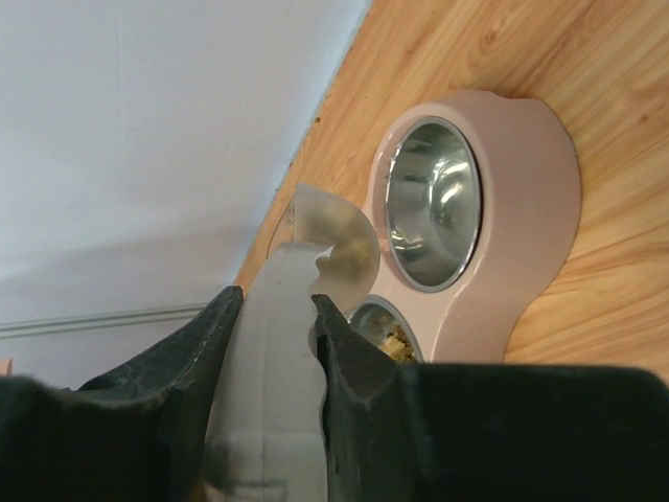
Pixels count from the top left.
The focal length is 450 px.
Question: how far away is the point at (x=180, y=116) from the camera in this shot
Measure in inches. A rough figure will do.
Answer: about 22in

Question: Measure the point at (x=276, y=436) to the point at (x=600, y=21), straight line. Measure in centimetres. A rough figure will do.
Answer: about 28cm

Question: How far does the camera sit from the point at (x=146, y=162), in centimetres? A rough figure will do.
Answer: about 62cm

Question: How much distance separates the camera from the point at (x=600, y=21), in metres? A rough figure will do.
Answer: about 0.25m

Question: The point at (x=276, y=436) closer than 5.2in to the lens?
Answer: yes

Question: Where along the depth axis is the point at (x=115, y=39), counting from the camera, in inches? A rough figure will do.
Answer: about 17in

